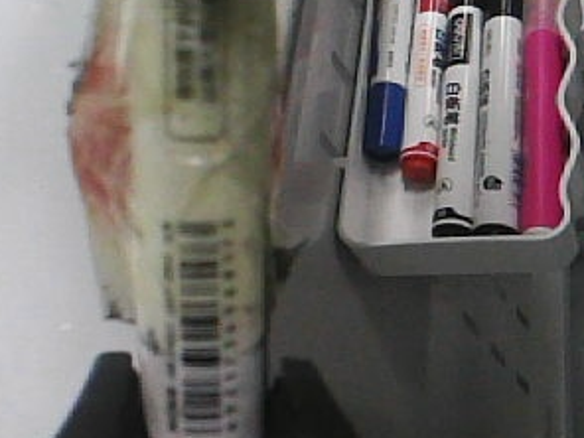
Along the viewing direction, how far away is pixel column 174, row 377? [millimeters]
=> From the lens, pixel column 174, row 377 is about 96 millimeters away.
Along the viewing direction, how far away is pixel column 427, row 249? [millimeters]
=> Pixel column 427, row 249 lies at roughly 377 millimeters from the camera.
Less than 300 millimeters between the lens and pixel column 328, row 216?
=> Nope.
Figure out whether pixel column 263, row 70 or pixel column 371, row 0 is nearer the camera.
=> Checking pixel column 371, row 0 against pixel column 263, row 70, the one with less depth is pixel column 263, row 70.
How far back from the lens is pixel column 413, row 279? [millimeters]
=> The distance from the camera to pixel column 413, row 279 comes out to 462 millimeters.
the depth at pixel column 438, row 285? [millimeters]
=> The estimated depth of pixel column 438, row 285 from the camera is 494 millimeters.
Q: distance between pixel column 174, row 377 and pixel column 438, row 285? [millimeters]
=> The distance separating pixel column 174, row 377 and pixel column 438, row 285 is roughly 407 millimeters.
